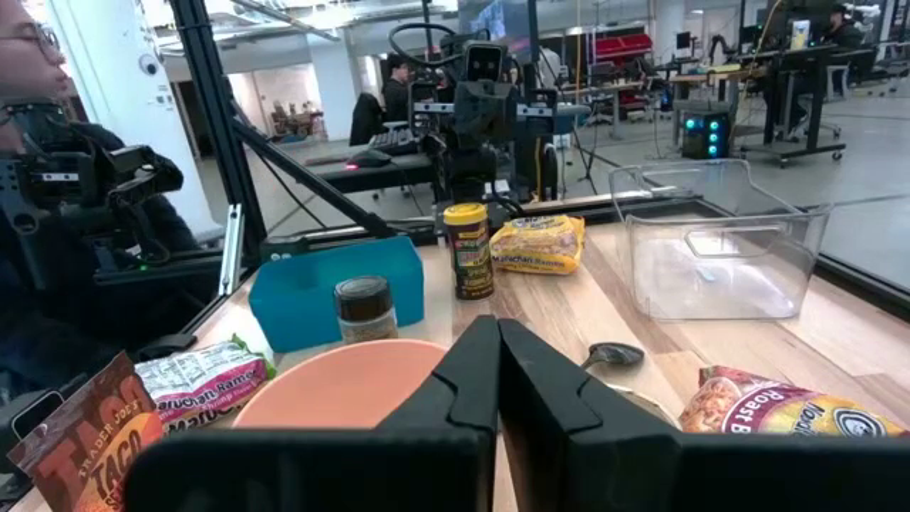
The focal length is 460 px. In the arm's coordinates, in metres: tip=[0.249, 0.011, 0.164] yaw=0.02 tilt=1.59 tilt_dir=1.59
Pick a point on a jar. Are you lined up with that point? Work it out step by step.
Jar: pixel (364, 307)
Going straight down, the gripper lands: below the picture
Error right in the picture ≈ -0.092 m
Error up in the picture ≈ 0.219 m
Picture right, in the arm's axes = (cos(yaw), sin(yaw)) = (cos(0.02), sin(0.02)) = (1.000, 0.020)
Picture up, in the arm's axes = (-sin(yaw), cos(yaw)) = (-0.020, 1.000)
Move = error right × picture right + error up × picture up = -0.092 × (1.000, 0.020) + 0.219 × (-0.020, 1.000) = (-0.096, 0.217) m
New position = tip + move = (0.249, 0.011) + (-0.096, 0.217) = (0.153, 0.228) m
Length of the move = √((-0.096)² + 0.217²) = 0.237 m
Lined up (within 0.02 m)? 0.237 ≥ 0.02, so no
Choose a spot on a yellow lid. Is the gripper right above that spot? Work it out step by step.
Yellow lid: pixel (465, 214)
Going straight down, the gripper lands: below the picture
Error right in the picture ≈ -0.011 m
Error up in the picture ≈ 0.410 m
Picture right, in the arm's axes = (cos(yaw), sin(yaw)) = (cos(0.02), sin(0.02)) = (1.000, 0.020)
Picture up, in the arm's axes = (-sin(yaw), cos(yaw)) = (-0.020, 1.000)
Move = error right × picture right + error up × picture up = -0.011 × (1.000, 0.020) + 0.410 × (-0.020, 1.000) = (-0.019, 0.410) m
New position = tip + move = (0.249, 0.011) + (-0.019, 0.410) = (0.230, 0.421) m
Length of the move = √((-0.019)² + 0.410²) = 0.410 m
Lined up (within 0.02 m)? 0.410 ≥ 0.02, so no
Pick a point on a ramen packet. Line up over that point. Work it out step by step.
Ramen packet: pixel (744, 404)
Going straight down, the gripper lands: below the picture
Error right in the picture ≈ 0.140 m
Error up in the picture ≈ 0.125 m
Picture right, in the arm's axes = (cos(yaw), sin(yaw)) = (cos(0.02), sin(0.02)) = (1.000, 0.020)
Picture up, in the arm's axes = (-sin(yaw), cos(yaw)) = (-0.020, 1.000)
Move = error right × picture right + error up × picture up = 0.140 × (1.000, 0.020) + 0.125 × (-0.020, 1.000) = (0.138, 0.128) m
New position = tip + move = (0.249, 0.011) + (0.138, 0.128) = (0.387, 0.139) m
Length of the move = √(0.138² + 0.128²) = 0.188 m
Lined up already (within 0.02 m)? 0.188 ≥ 0.02, so no
